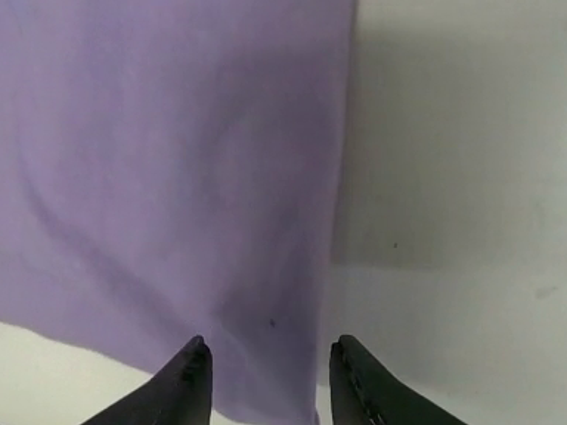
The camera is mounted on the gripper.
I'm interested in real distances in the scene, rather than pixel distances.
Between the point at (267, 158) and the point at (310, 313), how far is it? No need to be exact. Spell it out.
Two inches
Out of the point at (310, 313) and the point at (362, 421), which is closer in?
The point at (362, 421)
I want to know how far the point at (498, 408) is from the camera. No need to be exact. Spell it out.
Seven inches
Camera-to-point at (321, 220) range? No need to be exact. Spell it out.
Six inches
